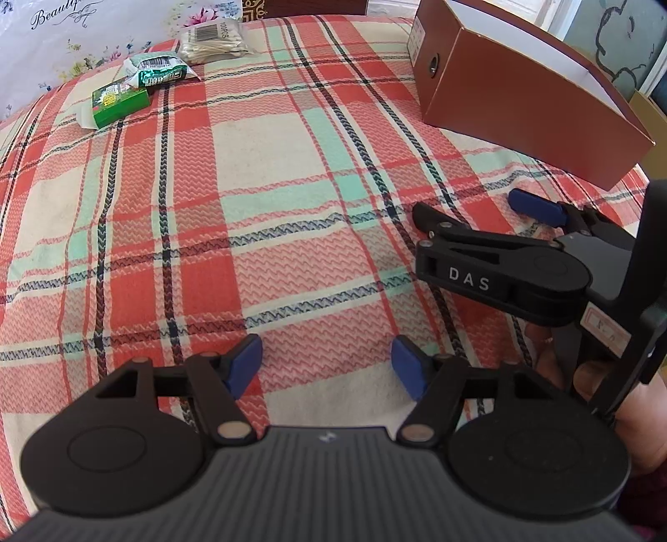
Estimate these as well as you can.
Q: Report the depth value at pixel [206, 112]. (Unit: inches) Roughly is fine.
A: 9
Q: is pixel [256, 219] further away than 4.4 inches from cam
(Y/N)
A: Y
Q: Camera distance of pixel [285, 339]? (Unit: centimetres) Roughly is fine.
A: 16
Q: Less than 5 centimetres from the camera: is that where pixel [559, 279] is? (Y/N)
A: N
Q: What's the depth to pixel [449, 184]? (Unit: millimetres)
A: 217
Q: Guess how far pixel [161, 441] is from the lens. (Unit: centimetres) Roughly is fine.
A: 5
